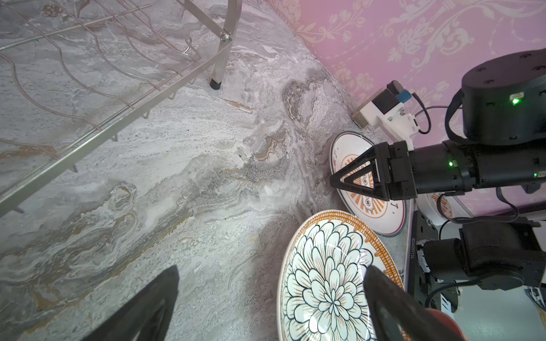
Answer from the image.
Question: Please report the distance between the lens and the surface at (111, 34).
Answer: 0.254 m

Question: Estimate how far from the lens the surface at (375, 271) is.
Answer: 0.088 m

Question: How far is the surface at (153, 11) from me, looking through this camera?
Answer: 0.304 m

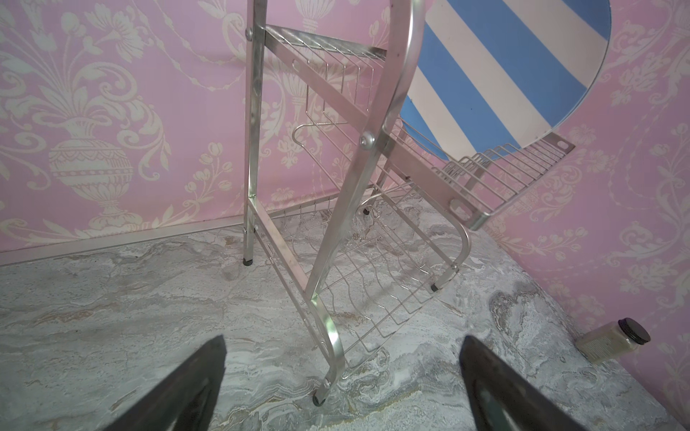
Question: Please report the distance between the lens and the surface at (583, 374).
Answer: 0.478 m

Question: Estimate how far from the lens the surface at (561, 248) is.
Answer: 0.638 m

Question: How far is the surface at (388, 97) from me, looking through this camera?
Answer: 0.125 m

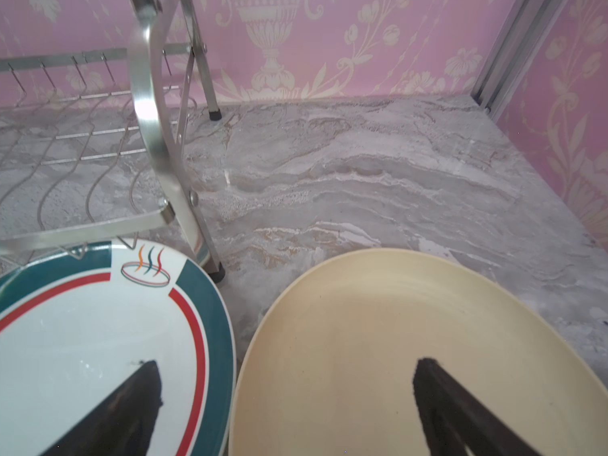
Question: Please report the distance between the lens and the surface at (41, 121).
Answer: 0.352 m

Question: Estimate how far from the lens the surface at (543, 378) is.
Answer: 0.184 m

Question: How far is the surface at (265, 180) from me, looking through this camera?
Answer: 0.288 m

